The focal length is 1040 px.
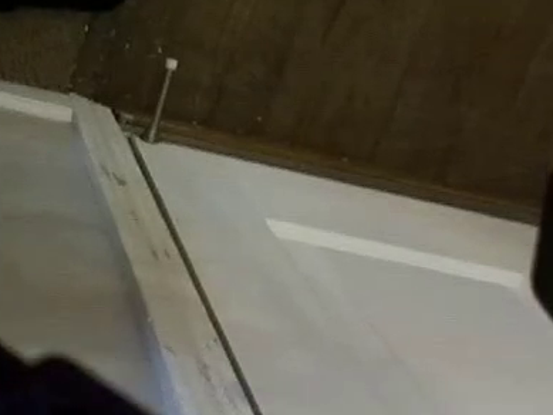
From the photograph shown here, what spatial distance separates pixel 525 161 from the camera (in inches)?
67.68

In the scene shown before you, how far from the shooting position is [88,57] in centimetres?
144.9

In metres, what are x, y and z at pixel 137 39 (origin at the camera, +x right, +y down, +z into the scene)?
(-0.196, -0.239, 1.459)

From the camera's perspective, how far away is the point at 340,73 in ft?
5.152

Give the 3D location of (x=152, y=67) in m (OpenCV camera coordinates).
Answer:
(-0.177, -0.201, 1.482)

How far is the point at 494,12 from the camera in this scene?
160.4 cm

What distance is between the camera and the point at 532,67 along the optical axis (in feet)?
5.438

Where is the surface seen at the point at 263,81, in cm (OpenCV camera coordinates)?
(-2.1, -18.4, 153.9)

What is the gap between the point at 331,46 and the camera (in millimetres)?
1550

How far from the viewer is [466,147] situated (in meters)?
1.679

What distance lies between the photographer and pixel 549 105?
5.555 feet

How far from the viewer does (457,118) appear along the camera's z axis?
165.5 centimetres
